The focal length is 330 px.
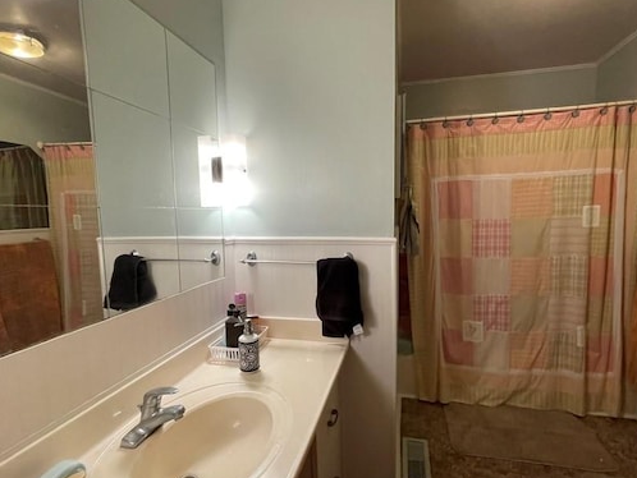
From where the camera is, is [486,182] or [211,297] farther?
[486,182]

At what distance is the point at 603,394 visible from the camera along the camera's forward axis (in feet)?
6.64

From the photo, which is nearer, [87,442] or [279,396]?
[87,442]

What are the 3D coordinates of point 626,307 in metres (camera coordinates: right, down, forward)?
(1.88, 0.42, 1.94)

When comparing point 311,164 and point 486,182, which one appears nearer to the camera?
point 311,164

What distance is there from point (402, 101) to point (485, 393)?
6.49ft

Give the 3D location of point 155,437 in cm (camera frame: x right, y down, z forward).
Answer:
(-44, 54, 89)

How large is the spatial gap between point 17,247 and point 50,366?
11.2 inches

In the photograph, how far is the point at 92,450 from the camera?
83cm

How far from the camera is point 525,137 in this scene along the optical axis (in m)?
2.01

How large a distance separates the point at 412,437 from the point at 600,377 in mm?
1279

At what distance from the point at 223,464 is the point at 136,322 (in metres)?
0.51

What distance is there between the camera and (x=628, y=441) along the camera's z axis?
1.81 m

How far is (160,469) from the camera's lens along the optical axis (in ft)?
2.91

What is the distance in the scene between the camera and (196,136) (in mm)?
1367

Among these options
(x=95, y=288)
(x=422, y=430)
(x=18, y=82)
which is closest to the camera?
(x=18, y=82)

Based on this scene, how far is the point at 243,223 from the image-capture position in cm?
154

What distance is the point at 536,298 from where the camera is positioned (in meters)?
2.08

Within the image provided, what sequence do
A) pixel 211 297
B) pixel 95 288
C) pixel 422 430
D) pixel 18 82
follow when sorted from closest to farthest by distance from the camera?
pixel 18 82, pixel 95 288, pixel 211 297, pixel 422 430

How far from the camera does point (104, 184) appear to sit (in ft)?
3.18

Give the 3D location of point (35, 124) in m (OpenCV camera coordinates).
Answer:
(-0.65, -0.26, 0.79)

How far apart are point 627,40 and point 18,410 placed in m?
3.53

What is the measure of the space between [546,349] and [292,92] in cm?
220
